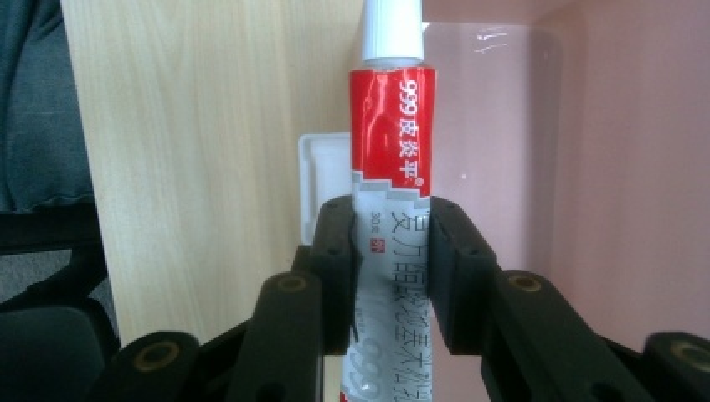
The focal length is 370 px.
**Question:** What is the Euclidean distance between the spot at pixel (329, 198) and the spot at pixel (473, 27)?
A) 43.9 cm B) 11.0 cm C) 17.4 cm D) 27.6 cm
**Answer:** C) 17.4 cm

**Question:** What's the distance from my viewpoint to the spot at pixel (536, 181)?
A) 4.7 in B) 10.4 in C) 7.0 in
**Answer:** B) 10.4 in

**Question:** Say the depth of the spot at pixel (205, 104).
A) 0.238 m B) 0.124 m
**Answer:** A) 0.238 m

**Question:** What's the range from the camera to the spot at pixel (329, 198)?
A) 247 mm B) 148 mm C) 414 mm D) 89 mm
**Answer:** B) 148 mm

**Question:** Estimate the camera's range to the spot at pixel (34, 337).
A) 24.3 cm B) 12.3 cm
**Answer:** A) 24.3 cm

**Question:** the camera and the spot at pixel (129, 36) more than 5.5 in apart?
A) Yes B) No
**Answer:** A) Yes

